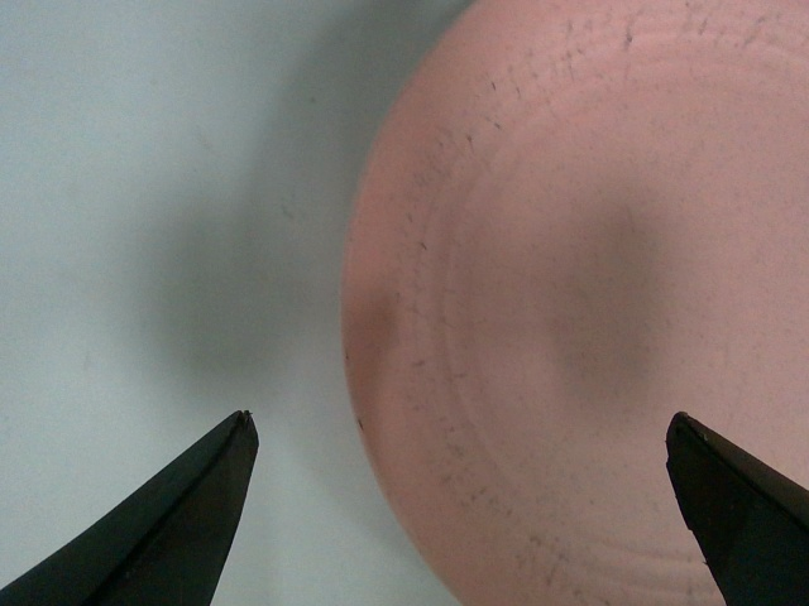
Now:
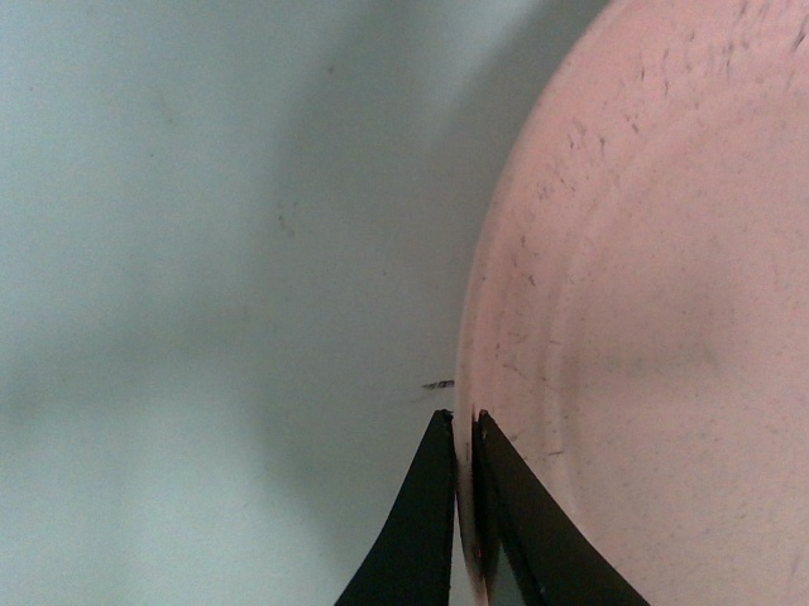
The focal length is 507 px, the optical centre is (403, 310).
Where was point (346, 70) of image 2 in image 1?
[319, 100]
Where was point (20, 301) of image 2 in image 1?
[115, 270]
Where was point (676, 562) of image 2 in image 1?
[595, 449]
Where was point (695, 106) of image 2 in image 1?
[579, 99]
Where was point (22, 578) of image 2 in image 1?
[121, 454]
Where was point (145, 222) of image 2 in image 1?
[191, 214]
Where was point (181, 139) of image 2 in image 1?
[211, 157]
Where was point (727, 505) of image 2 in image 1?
[634, 403]
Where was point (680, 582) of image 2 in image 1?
[600, 465]
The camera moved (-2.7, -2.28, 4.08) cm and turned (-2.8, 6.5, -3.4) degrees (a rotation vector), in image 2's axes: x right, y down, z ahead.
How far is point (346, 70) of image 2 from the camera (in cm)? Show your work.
Same point in image 1: (319, 100)
Lens distortion: small
Corrected for the turn = (319, 100) rotated by (2.8, -6.5, 3.4) degrees = (270, 58)
Parallax in x = 270 − 346 = -76 px
Pixels from centre = 270 − 403 = -133 px
Depth = (focal length × move right − pixels from centre × move ahead) / parallax = (507 × (-2.7) − (-133) × 4.08) / (-76) = (-1368.9 − (-542.64)) / (-76) = -826.26 / (-76) = 10.9 cm
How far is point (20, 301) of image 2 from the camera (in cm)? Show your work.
Same point in image 1: (115, 270)
Lens distortion: small
Corrected for the turn = (115, 270) rotated by (2.8, -6.5, 3.4) degrees = (35, 221)
Parallax in y = 221 − 301 = -80 px
Pixels from centre = 221 − 310 = -89 px
Depth = (focal length × move down − pixels from centre × move ahead) / parallax = (507 × (-2.28) − (-89) × 4.08) / (-80) = (-1155.96 − (-363.12)) / (-80) = -792.84 / (-80) = 9.9 cm
